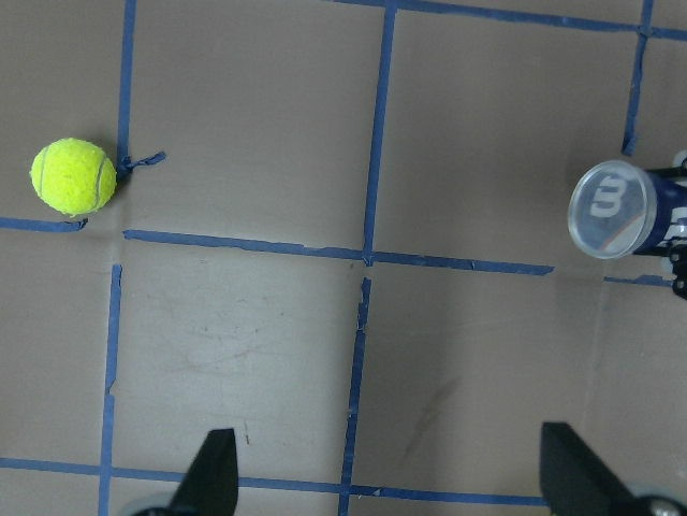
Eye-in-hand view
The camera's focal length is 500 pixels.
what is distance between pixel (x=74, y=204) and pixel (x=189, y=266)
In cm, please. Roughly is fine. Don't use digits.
Eleven centimetres.
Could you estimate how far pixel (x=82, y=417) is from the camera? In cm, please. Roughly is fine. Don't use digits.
Forty-nine centimetres.
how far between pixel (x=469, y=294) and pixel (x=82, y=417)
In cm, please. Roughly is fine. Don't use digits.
Forty centimetres.
